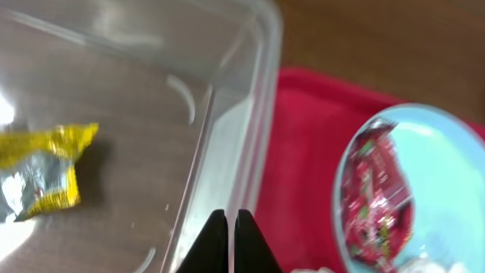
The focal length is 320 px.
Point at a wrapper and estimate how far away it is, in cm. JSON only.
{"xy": [376, 194], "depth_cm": 24.7}
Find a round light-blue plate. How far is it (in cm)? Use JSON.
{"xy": [469, 233], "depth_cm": 28.0}
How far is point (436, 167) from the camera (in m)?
0.290
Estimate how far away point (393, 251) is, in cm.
23.7
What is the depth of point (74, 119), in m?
0.218
